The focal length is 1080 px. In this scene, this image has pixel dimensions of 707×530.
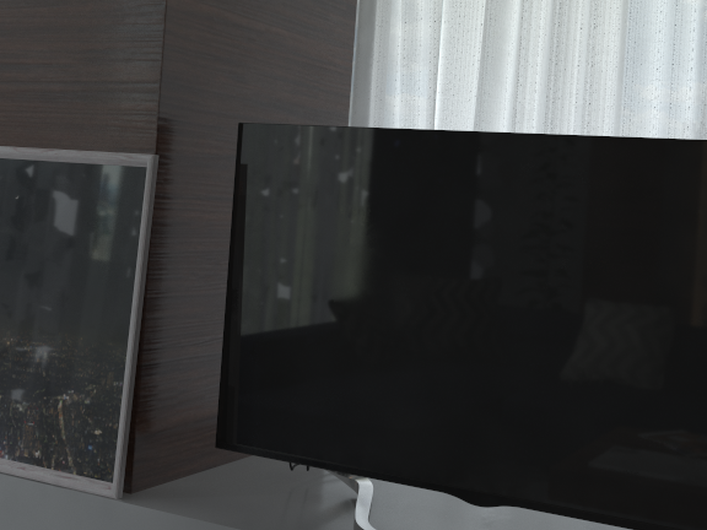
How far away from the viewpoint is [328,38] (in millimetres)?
2815

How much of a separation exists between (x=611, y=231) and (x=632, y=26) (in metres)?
1.48

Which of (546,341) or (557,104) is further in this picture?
(557,104)

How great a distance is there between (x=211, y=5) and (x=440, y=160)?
2.16 feet

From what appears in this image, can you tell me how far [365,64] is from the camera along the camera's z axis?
3.74 metres

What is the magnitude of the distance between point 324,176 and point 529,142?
45 centimetres

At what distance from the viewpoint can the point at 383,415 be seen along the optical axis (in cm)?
219

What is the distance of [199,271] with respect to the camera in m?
2.43

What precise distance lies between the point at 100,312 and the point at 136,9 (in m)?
0.64

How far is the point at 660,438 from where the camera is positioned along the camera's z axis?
1918 millimetres

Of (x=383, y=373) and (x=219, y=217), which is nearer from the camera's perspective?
(x=383, y=373)

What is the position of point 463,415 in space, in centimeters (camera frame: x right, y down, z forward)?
(21, 29, 210)

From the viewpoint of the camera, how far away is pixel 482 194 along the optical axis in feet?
6.80

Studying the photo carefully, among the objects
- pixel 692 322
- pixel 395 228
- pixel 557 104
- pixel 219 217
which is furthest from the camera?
pixel 557 104

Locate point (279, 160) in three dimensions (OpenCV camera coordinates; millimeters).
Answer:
(-156, -222, 2296)

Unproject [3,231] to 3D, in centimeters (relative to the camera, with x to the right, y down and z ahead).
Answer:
(-77, -8, 245)

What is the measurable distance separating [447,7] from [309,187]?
1.54 metres

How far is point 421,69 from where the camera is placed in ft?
11.9

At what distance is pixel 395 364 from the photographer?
217 cm

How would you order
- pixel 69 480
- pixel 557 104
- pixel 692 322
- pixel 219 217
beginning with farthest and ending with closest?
pixel 557 104, pixel 219 217, pixel 69 480, pixel 692 322

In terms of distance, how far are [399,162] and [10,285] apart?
0.92 metres

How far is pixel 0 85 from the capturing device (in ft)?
8.12

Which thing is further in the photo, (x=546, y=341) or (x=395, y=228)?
(x=395, y=228)
